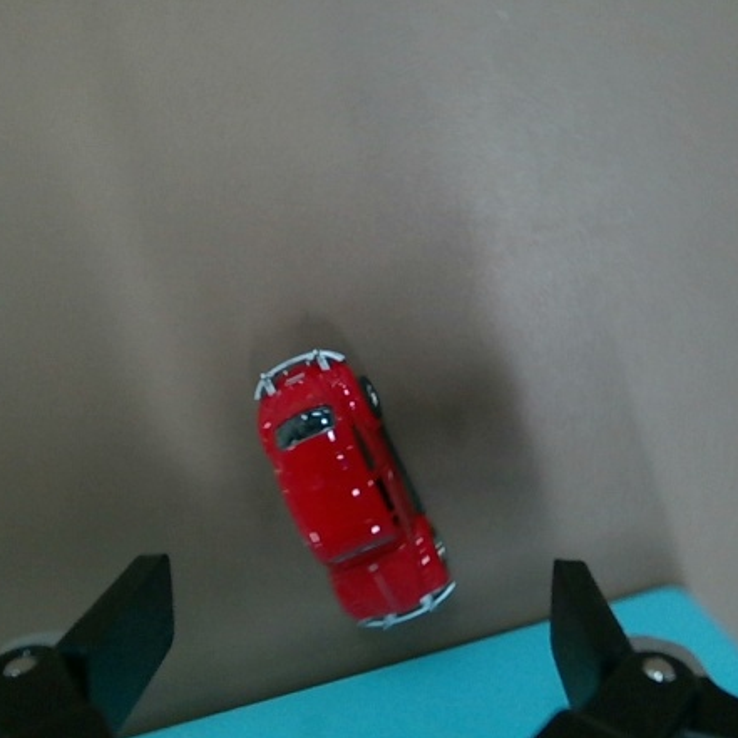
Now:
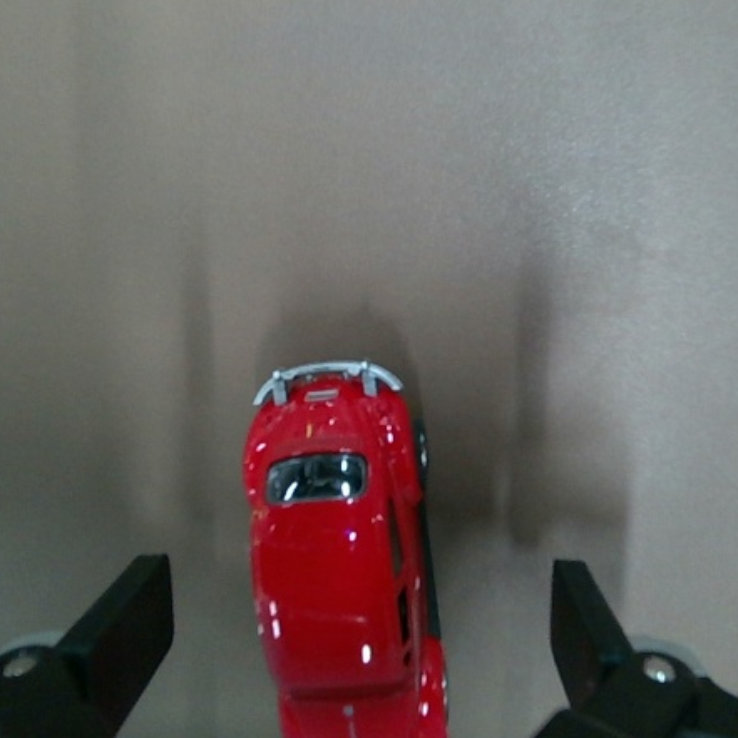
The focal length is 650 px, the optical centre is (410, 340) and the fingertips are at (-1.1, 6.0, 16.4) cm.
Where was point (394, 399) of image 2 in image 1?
[341, 367]
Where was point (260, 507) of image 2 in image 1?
[276, 458]
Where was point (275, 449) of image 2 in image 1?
[275, 421]
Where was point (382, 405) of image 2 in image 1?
[334, 373]
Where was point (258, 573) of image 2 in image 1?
[289, 491]
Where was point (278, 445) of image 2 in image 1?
[277, 418]
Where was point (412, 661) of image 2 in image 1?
[401, 522]
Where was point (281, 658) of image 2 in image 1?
[319, 545]
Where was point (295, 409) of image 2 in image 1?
[281, 393]
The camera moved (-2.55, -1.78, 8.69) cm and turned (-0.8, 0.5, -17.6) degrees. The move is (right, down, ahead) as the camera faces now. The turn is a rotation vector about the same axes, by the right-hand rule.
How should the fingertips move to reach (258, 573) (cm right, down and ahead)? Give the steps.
Same point in image 1: (289, 491)
Lens distortion: small
With the camera's turn undone = (289, 491) rotated by (0.8, -0.5, 17.6) degrees = (245, 437)
Shift in y = 437 - 573 = -136 px
Pixels from centre = 437 - 340 = 97 px
Depth = (focal length · move down - pixels from centre · move ahead) / shift = (650 · (-1.78) - 97 · 8.69) / (-136) = (-1157 - 842.93) / (-136) = -1999.93 / (-136) = 14.7 cm
Right of the camera = (x - centre x) · depth / focal length = (258 - 410) · 14.7 / 650 = -3.4 cm
Down from the camera = (y - centre y) · depth / focal length = (573 - 340) · 14.7 / 650 = 5.3 cm
From the fingertips = (right, down, depth) - fingertips = (-3.4, 5.3, 14.7) - (-1.1, 6.0, 16.4) = (-2.3, -0.7, -1.7) cm
If I closed now, would that point be between the fingertips? maybe
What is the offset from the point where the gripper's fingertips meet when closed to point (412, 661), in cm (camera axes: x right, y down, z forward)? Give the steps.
Same point in image 1: (401, 522)
Lens distortion: small
With the camera's turn undone = (401, 522) rotated by (0.8, -0.5, 17.6) degrees = (342, 500)
Shift in y = 500 - 661 = -161 px
Pixels from centre = 500 - 340 = 160 px
Depth = (focal length · move down - pixels from centre · move ahead) / shift = (650 · (-1.78) - 160 · 8.69) / (-161) = (-1157 - 1390.4) / (-161) = -2547.4 / (-161) = 15.8 cm
Right of the camera = (x - centre x) · depth / focal length = (412 - 410) · 15.8 / 650 = 0.0 cm
Down from the camera = (y - centre y) · depth / focal length = (661 - 340) · 15.8 / 650 = 7.8 cm
From the fingertips = (right, down, depth) - fingertips = (0.0, 7.8, 15.8) - (-1.1, 6.0, 16.4) = (1.1, 1.8, -0.6) cm
If I closed now, would that point be between the fingertips? no
